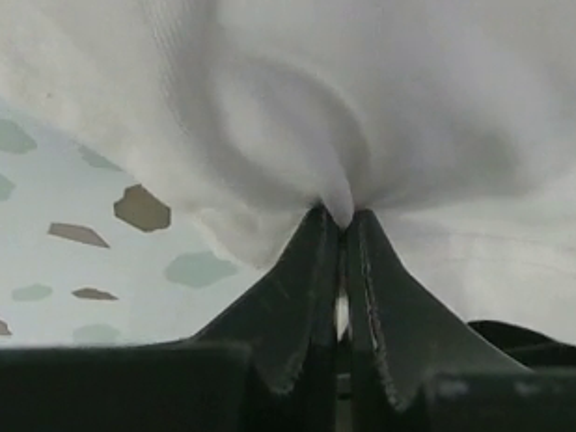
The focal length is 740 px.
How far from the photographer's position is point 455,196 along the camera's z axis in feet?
0.47

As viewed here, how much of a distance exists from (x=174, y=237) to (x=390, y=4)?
0.256ft

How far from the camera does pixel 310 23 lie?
109 millimetres

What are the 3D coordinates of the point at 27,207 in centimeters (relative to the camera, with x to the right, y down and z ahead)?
(-5.3, -0.2, 15.4)

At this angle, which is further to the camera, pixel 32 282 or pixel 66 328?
pixel 66 328

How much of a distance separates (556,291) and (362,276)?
82 mm

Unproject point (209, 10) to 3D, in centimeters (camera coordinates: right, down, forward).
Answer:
(-1.2, -3.0, 10.7)

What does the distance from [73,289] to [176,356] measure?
156 millimetres

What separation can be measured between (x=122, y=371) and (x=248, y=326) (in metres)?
0.05

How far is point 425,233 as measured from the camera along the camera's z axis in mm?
155

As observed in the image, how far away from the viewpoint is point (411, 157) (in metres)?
0.13

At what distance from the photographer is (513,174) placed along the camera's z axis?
0.14 meters

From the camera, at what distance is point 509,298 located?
170 mm

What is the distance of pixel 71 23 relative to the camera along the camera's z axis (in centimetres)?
11.1

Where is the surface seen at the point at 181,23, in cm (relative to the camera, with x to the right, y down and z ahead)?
(-1.6, -2.9, 10.9)

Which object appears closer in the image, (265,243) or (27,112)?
(27,112)

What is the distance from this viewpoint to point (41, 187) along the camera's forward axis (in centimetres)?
14.8

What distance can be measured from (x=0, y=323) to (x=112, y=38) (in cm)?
11.4

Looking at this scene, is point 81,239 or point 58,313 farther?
point 58,313

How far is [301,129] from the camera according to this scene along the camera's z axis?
125 millimetres

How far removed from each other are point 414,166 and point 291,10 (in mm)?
41

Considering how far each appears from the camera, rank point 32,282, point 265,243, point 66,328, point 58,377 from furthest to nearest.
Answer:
1. point 66,328
2. point 32,282
3. point 265,243
4. point 58,377

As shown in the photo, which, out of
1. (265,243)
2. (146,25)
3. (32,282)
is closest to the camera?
(146,25)
